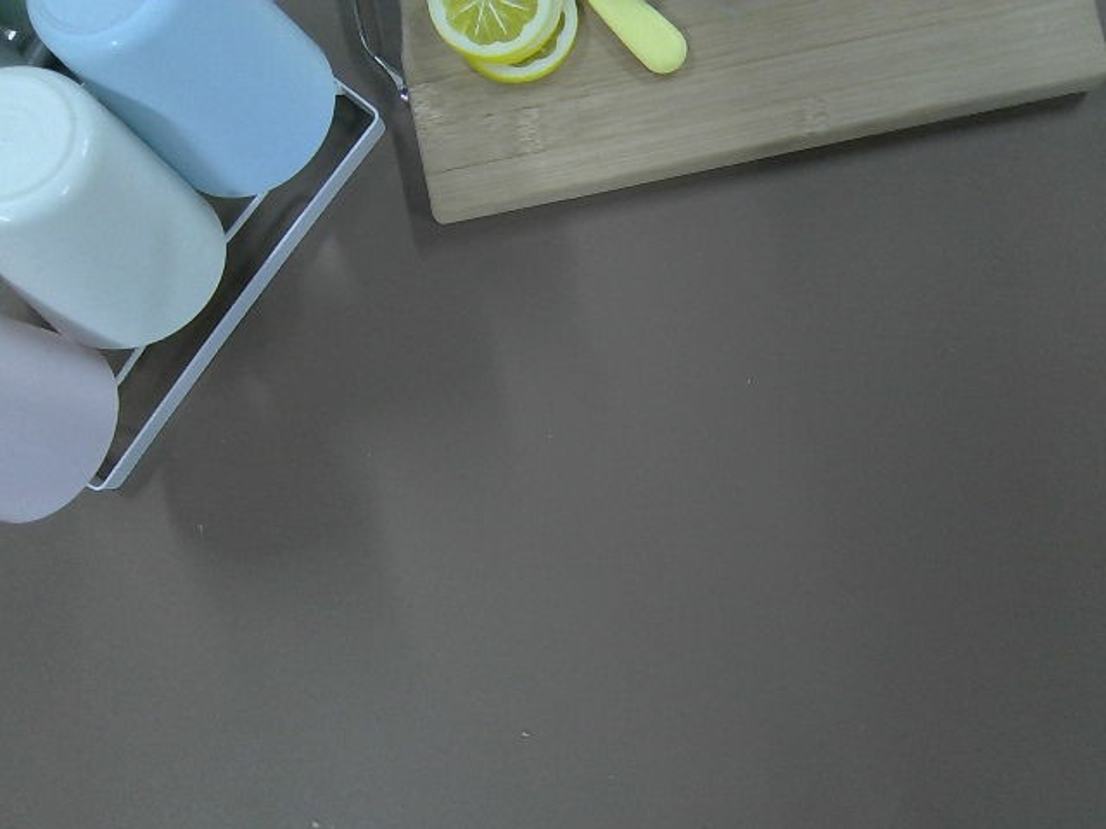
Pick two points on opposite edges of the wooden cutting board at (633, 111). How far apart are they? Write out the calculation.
True span: about 27.3 cm
Edge pixels: (413, 111), (980, 111)
Span in the image = 980 - 413 = 567 px
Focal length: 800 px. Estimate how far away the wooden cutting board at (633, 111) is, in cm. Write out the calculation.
Distance = focal length * true span / span in the image = 800 * 27.3 / 567 = 38.5 cm
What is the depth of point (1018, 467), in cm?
38.7
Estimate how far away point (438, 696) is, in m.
0.390
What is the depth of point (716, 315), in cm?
39.4
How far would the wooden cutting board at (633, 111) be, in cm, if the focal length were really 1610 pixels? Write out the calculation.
Distance = focal length * true span / span in the image = 1610 * 27.3 / 567 = 77.5 cm
